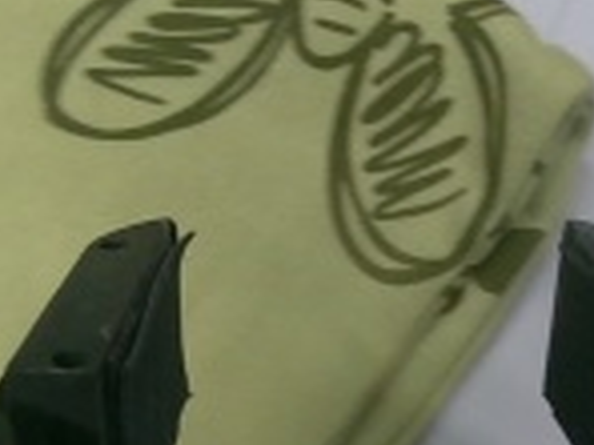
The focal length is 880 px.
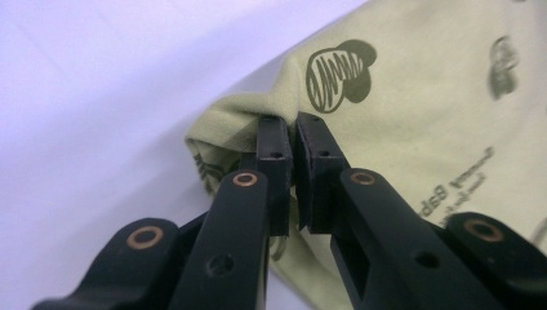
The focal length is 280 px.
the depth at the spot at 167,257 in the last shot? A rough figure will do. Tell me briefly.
It's 0.06 m away.
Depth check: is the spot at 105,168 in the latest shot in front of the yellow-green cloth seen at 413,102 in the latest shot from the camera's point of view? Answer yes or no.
yes
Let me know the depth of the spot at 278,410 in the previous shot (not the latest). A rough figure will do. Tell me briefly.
Looks like 0.14 m.
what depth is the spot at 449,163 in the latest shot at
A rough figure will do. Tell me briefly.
Roughly 0.18 m.
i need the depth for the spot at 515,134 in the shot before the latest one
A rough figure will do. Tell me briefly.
Somewhere near 0.14 m.
